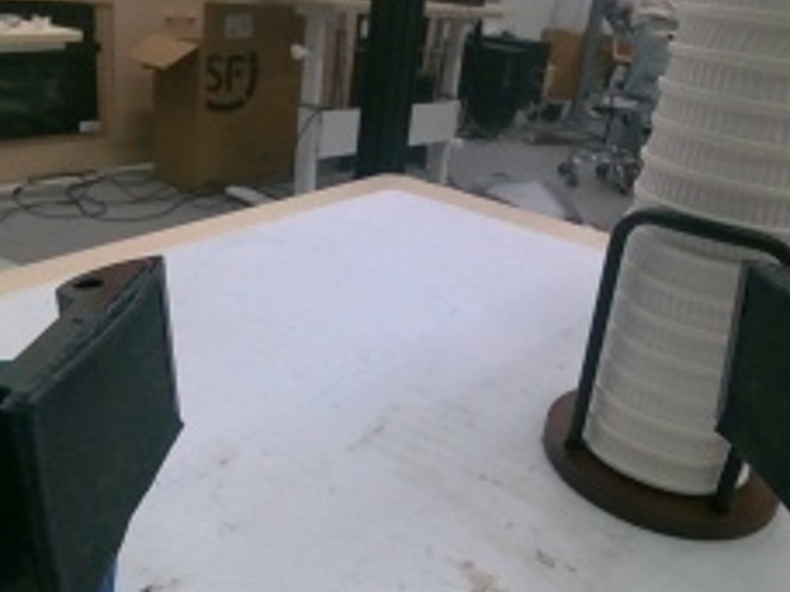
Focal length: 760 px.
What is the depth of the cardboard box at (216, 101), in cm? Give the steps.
Actual size ≈ 61.3 cm
Edge pixels: (216, 5), (216, 188)
Apparent size = 188 − 5 = 183 px
Depth = focal length × actual size / apparent size = 760 × 61.3 / 183 = 254.6 cm
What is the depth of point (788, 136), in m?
0.26
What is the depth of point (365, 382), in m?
0.40
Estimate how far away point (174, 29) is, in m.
2.85
